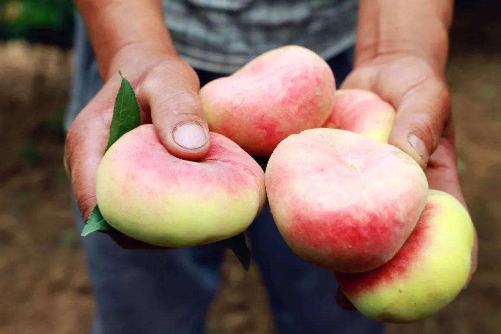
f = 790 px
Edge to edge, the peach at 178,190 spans 0.07 metres.
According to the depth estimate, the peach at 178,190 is 0.34 metres from the camera.
